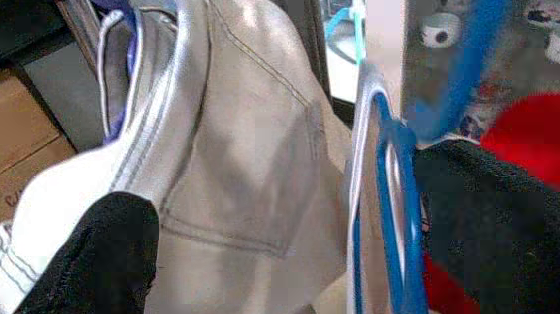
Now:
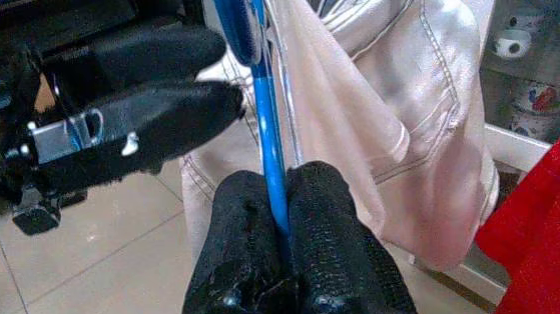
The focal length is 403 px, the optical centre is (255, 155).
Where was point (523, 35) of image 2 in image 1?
[451, 20]
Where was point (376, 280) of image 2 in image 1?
on the gripper
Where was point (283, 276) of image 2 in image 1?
on the gripper
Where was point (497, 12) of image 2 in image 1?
out of view
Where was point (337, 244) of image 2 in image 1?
on the gripper
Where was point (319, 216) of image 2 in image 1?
on the gripper
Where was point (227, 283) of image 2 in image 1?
on the gripper
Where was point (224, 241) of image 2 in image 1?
on the gripper
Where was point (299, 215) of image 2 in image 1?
on the gripper
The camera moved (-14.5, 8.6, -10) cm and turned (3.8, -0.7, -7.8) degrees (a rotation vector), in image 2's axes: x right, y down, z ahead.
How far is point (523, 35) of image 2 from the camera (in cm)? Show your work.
In image 1: (451, 20)
Lens distortion: small
With the camera's turn undone = (451, 20) rotated by (-3.8, 0.7, 7.8) degrees = (468, 76)
Disparity in x = 468 - 523 = -55 px
Pixels from centre = 468 - 255 = 213 px
Depth = (focal length × move right - pixels from centre × move ahead) / disparity = (403 × (-14.5) - 213 × (-10)) / (-55) = (-5843.5 - (-2130)) / (-55) = -3713.5 / (-55) = 67.5 cm
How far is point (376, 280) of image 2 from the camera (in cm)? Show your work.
In image 1: it moves with the camera, so can't triangulate
Estimated depth ≈ 6.2 cm
